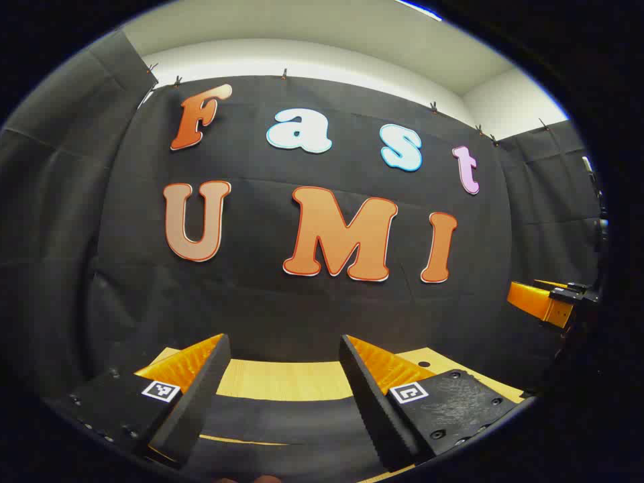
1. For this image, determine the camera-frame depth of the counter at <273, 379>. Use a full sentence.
The counter at <273, 379> sits 57.6 cm from the camera.
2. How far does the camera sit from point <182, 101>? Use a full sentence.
The camera is separated from point <182, 101> by 68.9 cm.
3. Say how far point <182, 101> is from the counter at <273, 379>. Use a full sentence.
In the real scene, point <182, 101> and the counter at <273, 379> are separated by 145.7 cm, point to point.
